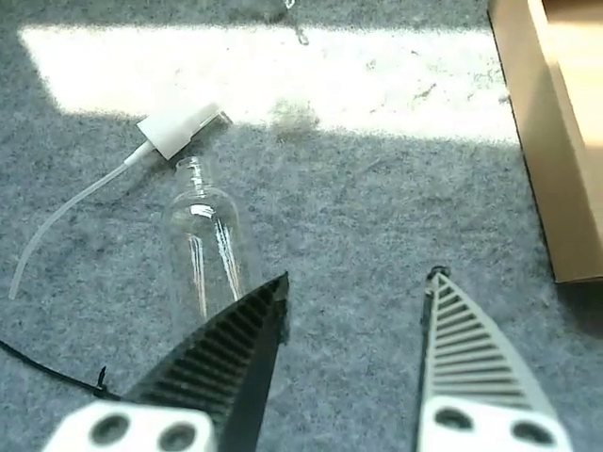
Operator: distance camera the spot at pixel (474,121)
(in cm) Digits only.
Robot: 21.6
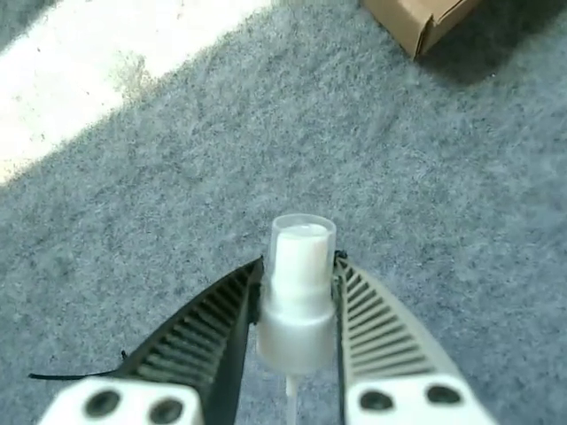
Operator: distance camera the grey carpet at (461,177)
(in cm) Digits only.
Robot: 18.0
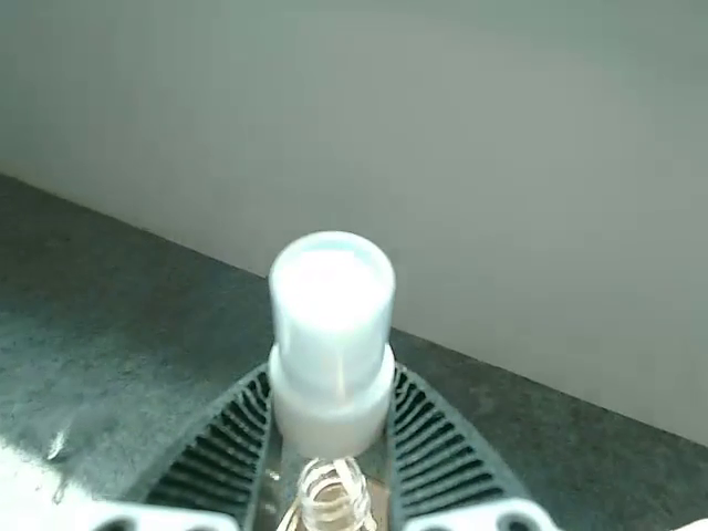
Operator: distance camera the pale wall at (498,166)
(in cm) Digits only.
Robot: 26.9
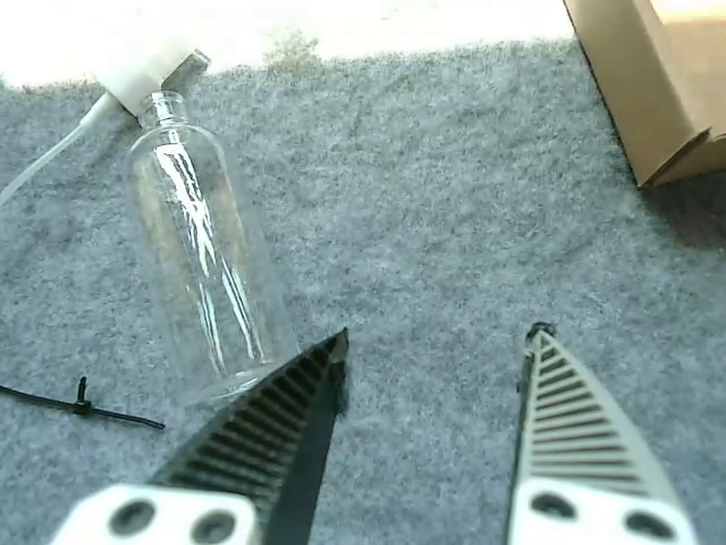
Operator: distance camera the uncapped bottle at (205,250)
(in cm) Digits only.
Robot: 20.1
